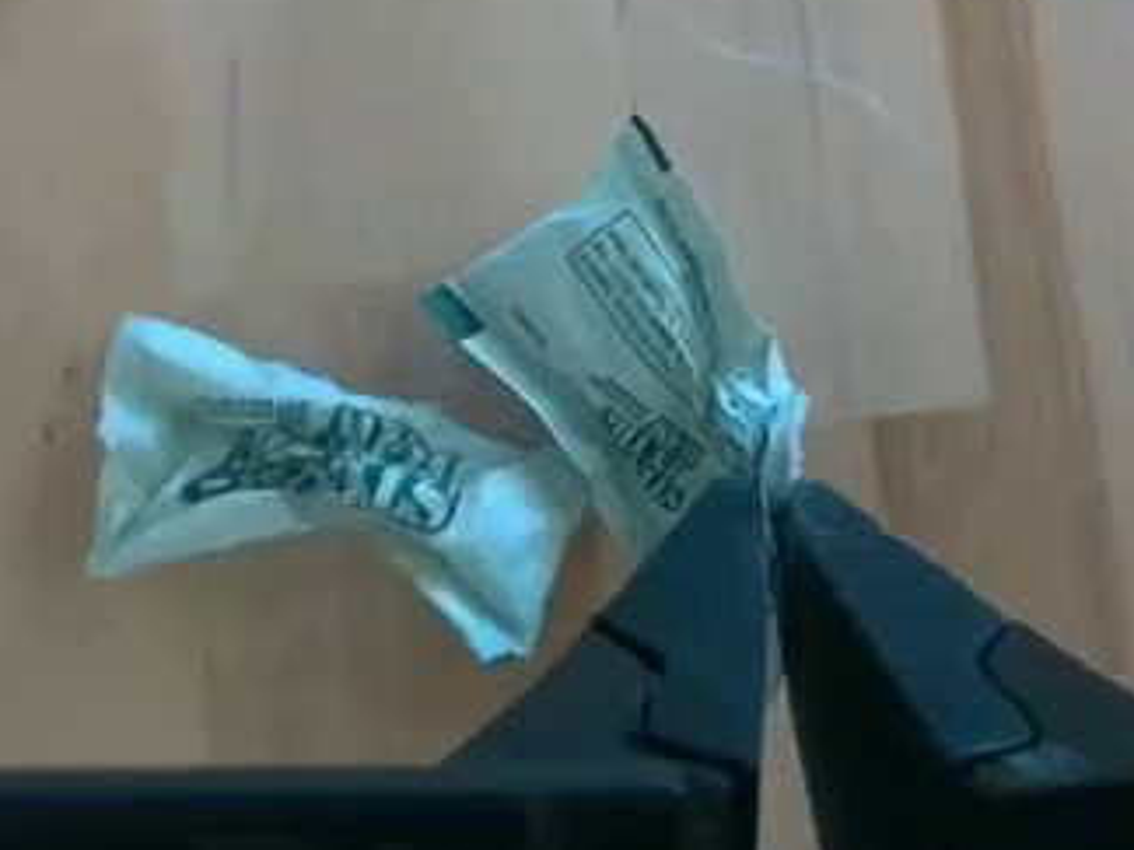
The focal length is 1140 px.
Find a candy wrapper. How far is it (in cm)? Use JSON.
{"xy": [253, 456], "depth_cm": 11.6}
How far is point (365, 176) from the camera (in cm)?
12.5
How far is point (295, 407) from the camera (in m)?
0.116
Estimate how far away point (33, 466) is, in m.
0.122
